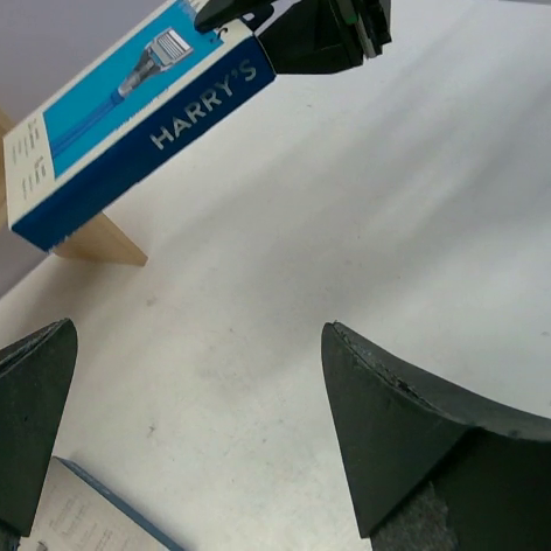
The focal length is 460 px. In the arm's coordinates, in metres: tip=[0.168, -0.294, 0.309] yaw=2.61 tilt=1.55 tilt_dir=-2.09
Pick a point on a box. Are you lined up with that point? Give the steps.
Box: at (169, 78)
Where the gripper would land if lowered vertically: (377, 507)
Error right in the image ≈ -0.031 m
Error up in the image ≈ 0.186 m
Image right, in the arm's axes = (cos(yaw), sin(yaw)) = (cos(2.61), sin(2.61)) = (-0.862, 0.507)
Image up, in the arm's axes = (-sin(yaw), cos(yaw)) = (-0.507, -0.862)
Move = error right * image right + error up * image up = -0.031 * (-0.862, 0.507) + 0.186 * (-0.507, -0.862) = (-0.068, -0.176) m
Goal = tip + move = (0.168, -0.294) + (-0.068, -0.176) = (0.100, -0.470) m
Distance to move = sqrt((-0.068)^2 + (-0.176)^2) = 0.189 m
Lined up (within 0.02 m)? 0.189 >= 0.02, so no
